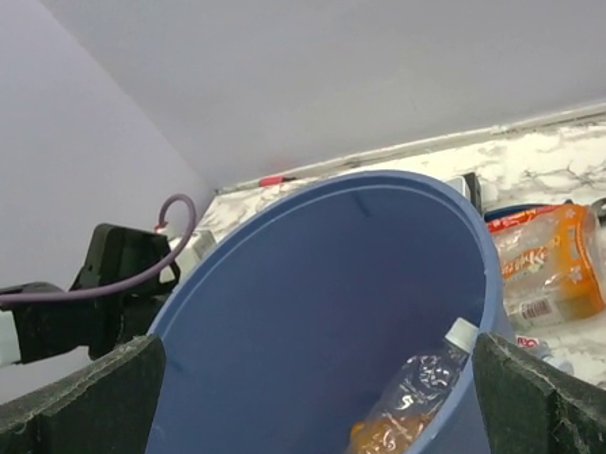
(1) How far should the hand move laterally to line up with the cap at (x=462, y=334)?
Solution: For the fingers to line up with the cap at (x=462, y=334), the hand should shift 98mm to the right.
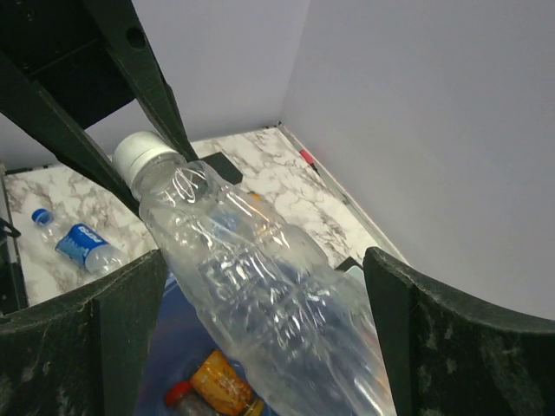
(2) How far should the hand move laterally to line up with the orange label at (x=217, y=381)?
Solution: For the fingers to line up with the orange label at (x=217, y=381), the hand should shift 85mm to the left.
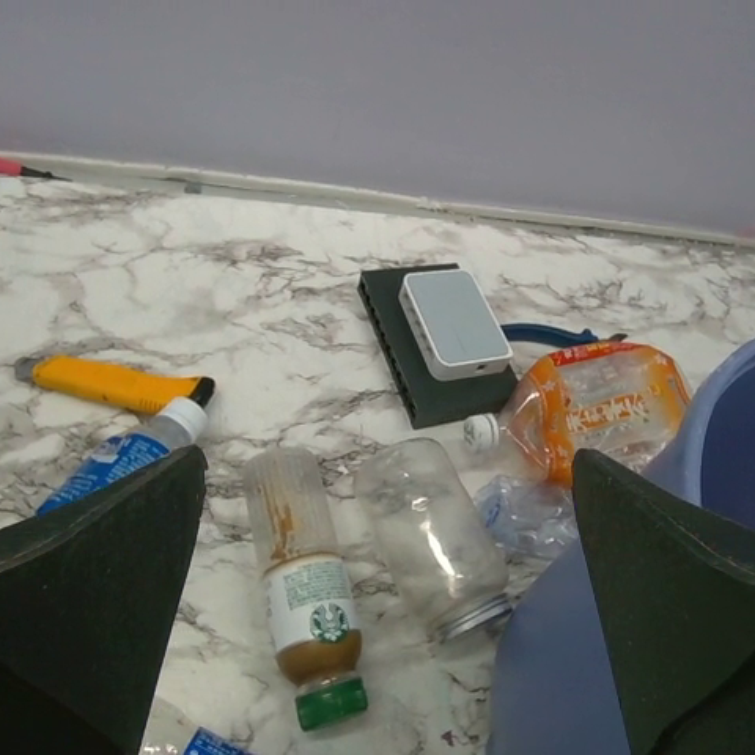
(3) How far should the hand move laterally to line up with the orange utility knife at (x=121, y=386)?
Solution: For the fingers to line up with the orange utility knife at (x=121, y=386), the hand should shift 208mm to the left.
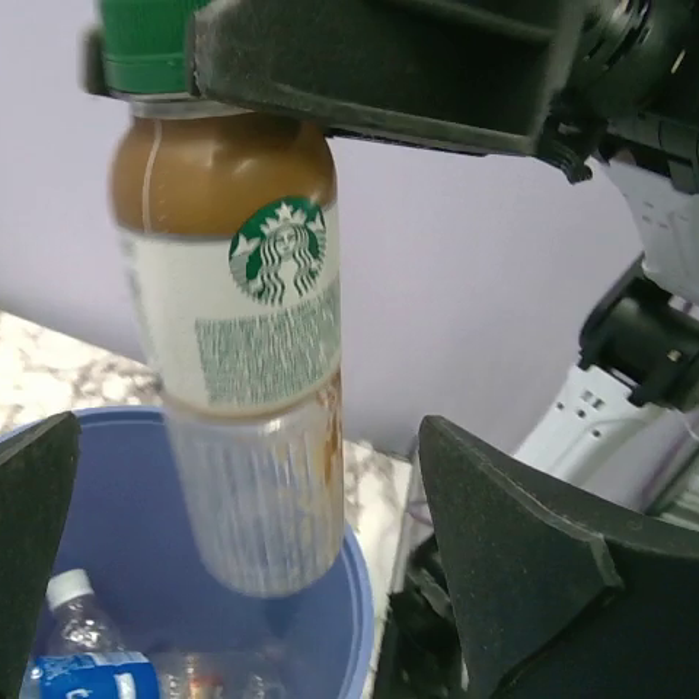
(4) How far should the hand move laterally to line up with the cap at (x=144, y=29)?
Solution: For the fingers to line up with the cap at (x=144, y=29), the hand should shift 17mm to the left.
